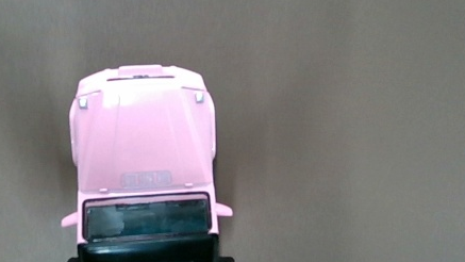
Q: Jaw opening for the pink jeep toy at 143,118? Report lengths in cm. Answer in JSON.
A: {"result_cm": 4.9}
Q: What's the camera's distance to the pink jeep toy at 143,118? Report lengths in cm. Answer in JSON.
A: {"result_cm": 13.9}
